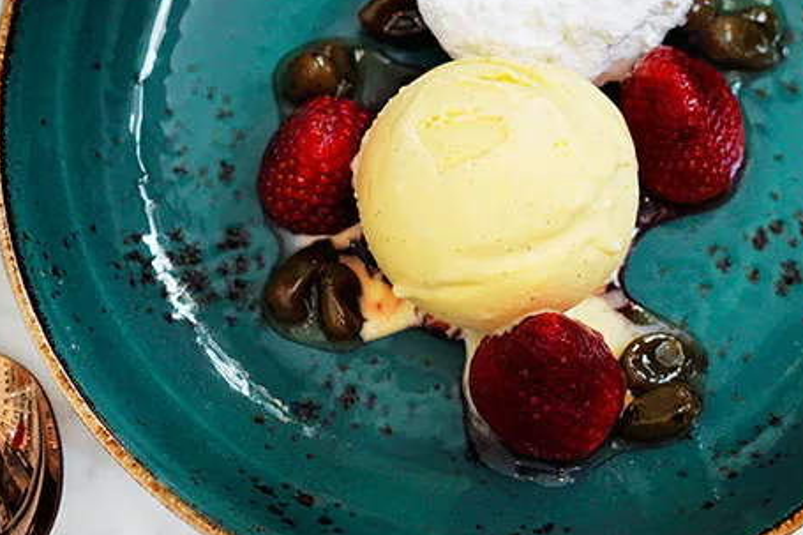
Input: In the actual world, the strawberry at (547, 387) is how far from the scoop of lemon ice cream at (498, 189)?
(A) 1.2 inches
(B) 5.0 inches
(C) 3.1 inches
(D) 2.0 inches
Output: (D)
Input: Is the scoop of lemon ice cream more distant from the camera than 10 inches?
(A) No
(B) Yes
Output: (B)
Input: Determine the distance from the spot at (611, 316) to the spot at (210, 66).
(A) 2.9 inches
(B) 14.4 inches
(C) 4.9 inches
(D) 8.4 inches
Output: (C)
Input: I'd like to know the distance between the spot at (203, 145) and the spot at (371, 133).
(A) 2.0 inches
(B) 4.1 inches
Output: (A)
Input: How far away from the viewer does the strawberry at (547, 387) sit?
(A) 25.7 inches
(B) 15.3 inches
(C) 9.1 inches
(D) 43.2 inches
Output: (A)
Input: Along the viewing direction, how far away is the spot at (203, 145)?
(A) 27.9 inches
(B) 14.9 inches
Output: (A)
